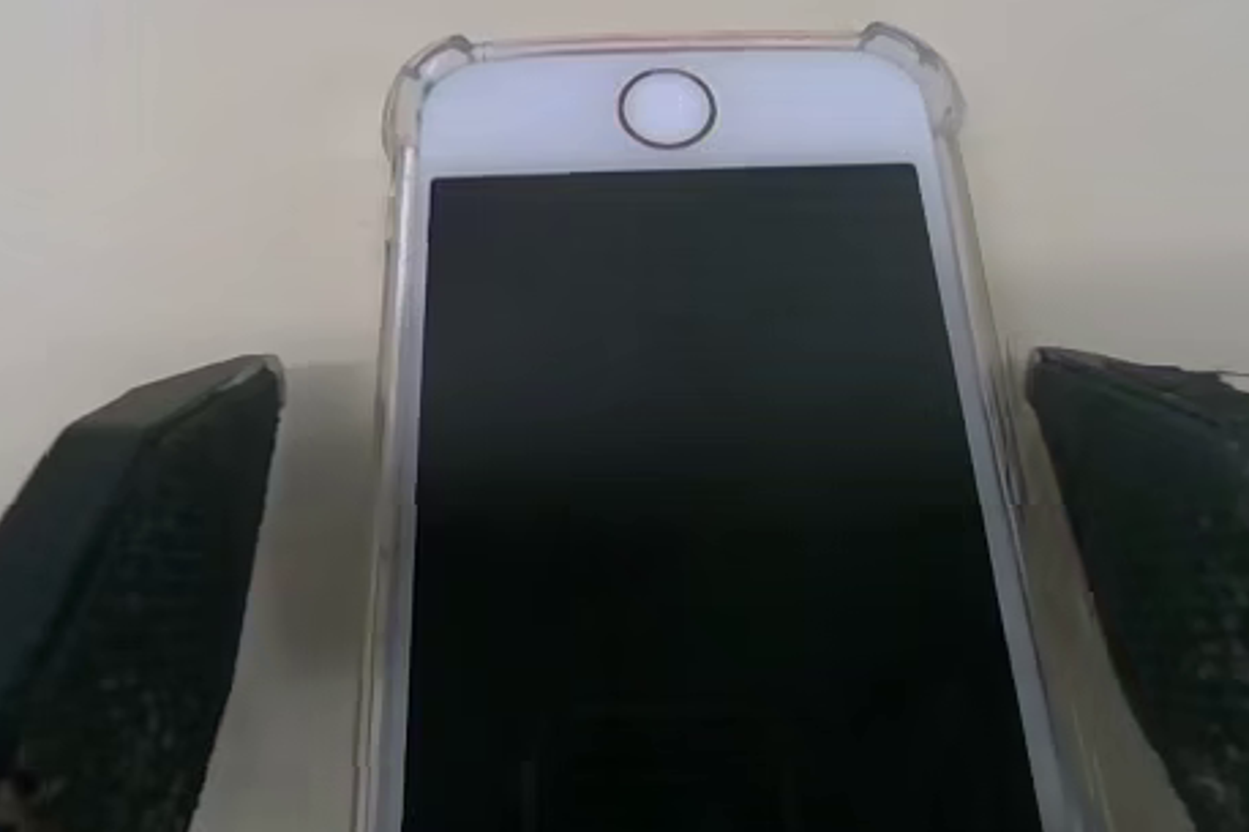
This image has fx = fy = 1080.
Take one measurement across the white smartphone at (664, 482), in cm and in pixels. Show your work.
Physical size ~ 5.6 cm
Edges: (385, 482), (1013, 482)
Size in the image = 1013 - 385 = 628 px
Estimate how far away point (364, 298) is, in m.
0.116
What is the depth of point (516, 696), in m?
0.085
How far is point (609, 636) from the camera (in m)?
0.087
